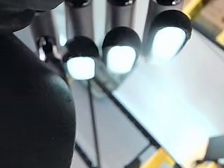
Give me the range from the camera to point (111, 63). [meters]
0.115 m.

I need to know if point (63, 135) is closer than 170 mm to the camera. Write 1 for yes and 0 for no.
1

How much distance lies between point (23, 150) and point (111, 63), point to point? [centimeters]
6.7 cm.

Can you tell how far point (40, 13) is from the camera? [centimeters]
9.2 cm.

